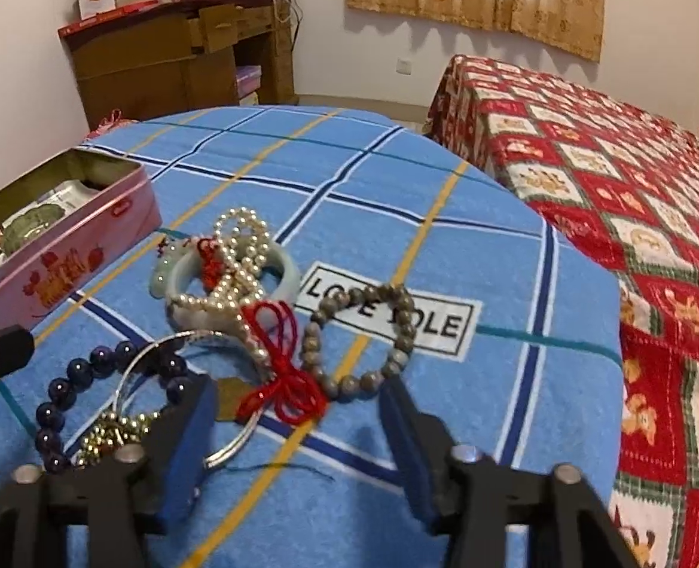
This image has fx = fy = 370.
[INFO] far object point (458, 269) vs point (298, 375): Point (458, 269)
[INFO] point (206, 386) distance from lens: 10.3 cm
[INFO] depth reading for point (411, 287): 19.2 cm
[INFO] point (7, 408) z-depth: 11.8 cm
[INFO] point (12, 469) distance from lens: 9.6 cm
[INFO] true distance point (411, 287) to point (136, 292): 15.6 cm
